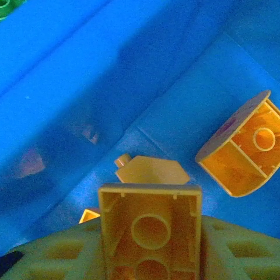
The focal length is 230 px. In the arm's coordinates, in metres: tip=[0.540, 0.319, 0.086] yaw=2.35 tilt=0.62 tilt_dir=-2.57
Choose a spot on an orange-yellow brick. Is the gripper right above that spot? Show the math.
Orange-yellow brick: at (150, 227)
Spot straight below the gripper: (153, 227)
Gap right in the picture ≈ -0.003 m
Gap up in the picture ≈ 0.003 m
Picture right, in the arm's axes = (cos(yaw), sin(yaw)) = (cos(2.35), sin(2.35)) = (-0.703, 0.711)
Picture up, in the arm's axes = (-sin(yaw), cos(yaw)) = (-0.711, -0.703)
Move = gap right × picture right + gap up × picture up = -0.003 × (-0.703, 0.711) + 0.003 × (-0.711, -0.703) = (0.000, -0.004) m
Target = tip + move = (0.540, 0.319) + (0.000, -0.004) = (0.540, 0.315) m
Length of the move = √(0.000² + (-0.004)²) = 0.004 m
Lined up (within 0.02 m)? 0.004 < 0.02, so yes
